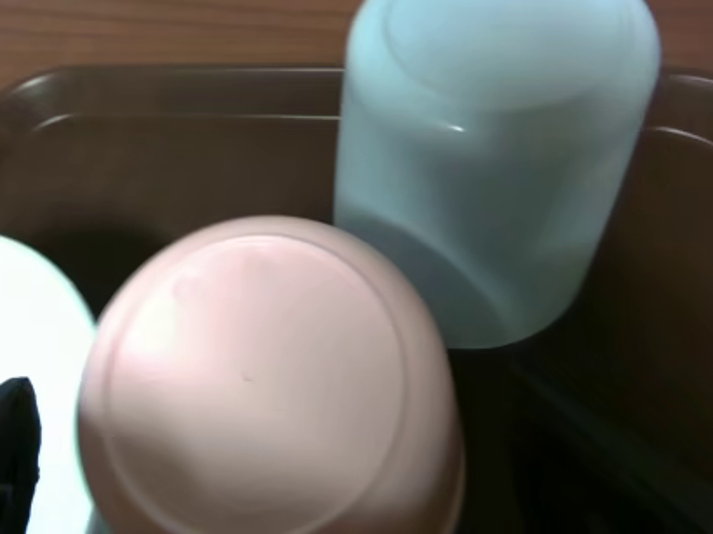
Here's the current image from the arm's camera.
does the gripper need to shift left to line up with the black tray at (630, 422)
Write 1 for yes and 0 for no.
0
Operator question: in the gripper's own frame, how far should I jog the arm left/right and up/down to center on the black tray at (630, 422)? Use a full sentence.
Move the gripper 9.0 centimetres to the right and 3.5 centimetres down.
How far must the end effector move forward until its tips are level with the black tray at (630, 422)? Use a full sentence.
In the gripper's forward direction, the gap from the tips to the black tray at (630, 422) measures 3.6 centimetres.
